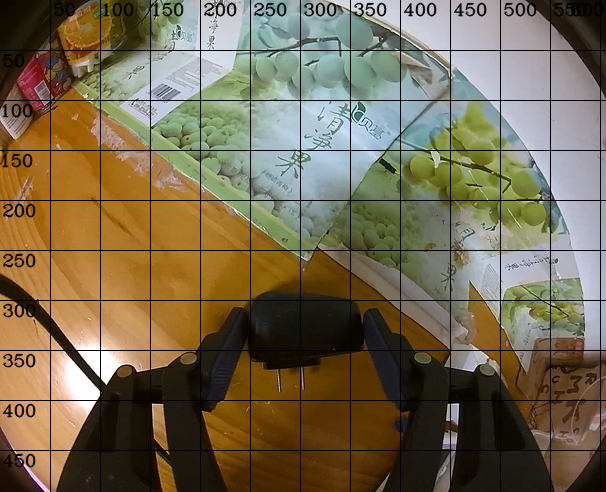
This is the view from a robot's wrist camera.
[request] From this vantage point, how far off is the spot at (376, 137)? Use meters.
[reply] 0.163
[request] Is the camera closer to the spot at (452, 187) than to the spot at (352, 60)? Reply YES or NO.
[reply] NO.
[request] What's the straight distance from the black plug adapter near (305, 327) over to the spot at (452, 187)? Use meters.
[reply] 0.159
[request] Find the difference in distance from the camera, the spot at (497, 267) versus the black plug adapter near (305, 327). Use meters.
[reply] 0.080
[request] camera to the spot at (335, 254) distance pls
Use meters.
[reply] 0.149
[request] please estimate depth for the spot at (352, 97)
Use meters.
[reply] 0.142
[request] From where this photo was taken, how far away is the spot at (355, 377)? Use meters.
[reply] 0.135
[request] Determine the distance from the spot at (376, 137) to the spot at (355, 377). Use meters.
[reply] 0.177
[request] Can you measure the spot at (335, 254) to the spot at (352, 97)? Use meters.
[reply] 0.118
